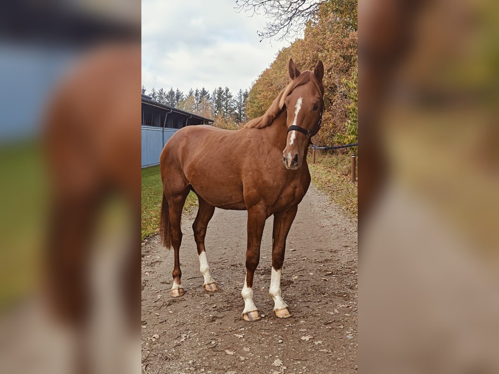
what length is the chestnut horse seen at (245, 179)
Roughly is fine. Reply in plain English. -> Best guess, 2.4 m.
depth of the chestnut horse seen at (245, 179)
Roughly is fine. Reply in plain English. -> Approximately 3.4 m.
